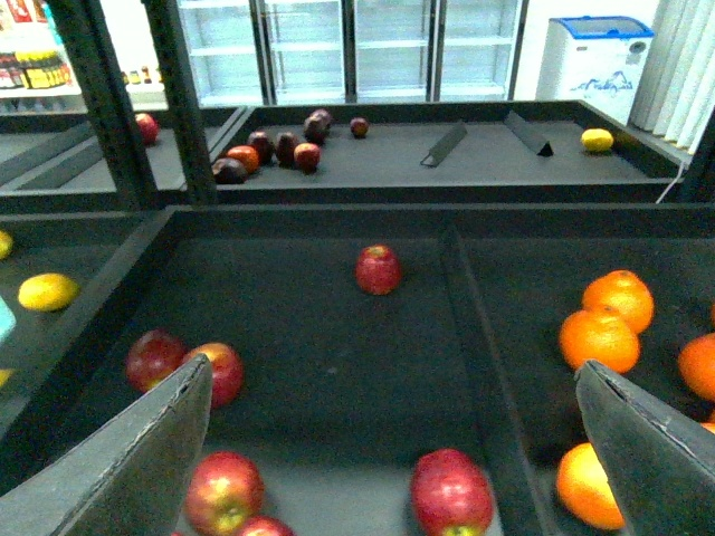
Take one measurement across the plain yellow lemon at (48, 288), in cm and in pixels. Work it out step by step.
Physical span ~ 6.9 cm
Opposite edges: (48, 273), (48, 312)
Apparent span = 312 - 273 = 39 px
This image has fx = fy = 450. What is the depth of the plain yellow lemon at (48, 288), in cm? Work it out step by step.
Distance from the camera = focal length * physical span / apparent span = 450 * 6.9 / 39 = 79.6 cm
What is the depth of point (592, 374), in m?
0.09
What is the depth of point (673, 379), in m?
0.60
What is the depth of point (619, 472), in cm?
8.6
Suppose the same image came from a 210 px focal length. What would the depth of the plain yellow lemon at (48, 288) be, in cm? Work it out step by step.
Distance from the camera = focal length * physical span / apparent span = 210 * 6.9 / 39 = 37.2 cm
